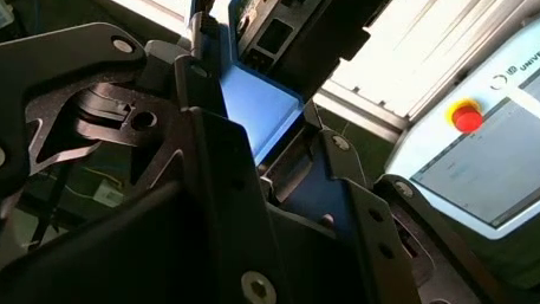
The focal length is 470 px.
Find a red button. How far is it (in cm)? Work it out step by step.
Location: (467, 118)
Edge pixels: (455, 125), (480, 112)
Size in the image = √((480 - 455)² + (125 - 112)²) = 28 px
Actual size ≈ 2.9 cm
Depth = focal length · actual size / size in the image = 470 · 2.9 / 28 = 48.7 cm
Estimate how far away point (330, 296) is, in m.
0.08
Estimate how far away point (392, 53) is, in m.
0.53
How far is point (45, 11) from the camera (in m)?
1.41
